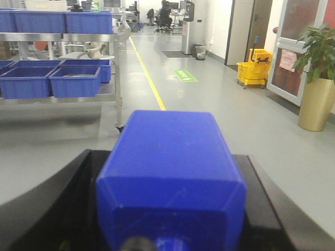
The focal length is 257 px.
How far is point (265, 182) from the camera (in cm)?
9.1
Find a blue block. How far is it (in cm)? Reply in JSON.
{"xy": [170, 167], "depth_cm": 7.8}
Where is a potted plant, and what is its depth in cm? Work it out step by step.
Position in the image: (318, 78)
Edges: (314, 27), (314, 131)
Size in pixels = 131 − 27 = 104 px
Actual size ≈ 92.8 cm
Distance = focal length × actual size / size in pixels = 257 × 92.8 / 104 = 229.3 cm
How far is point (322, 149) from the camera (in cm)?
214.7
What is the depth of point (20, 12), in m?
1.78
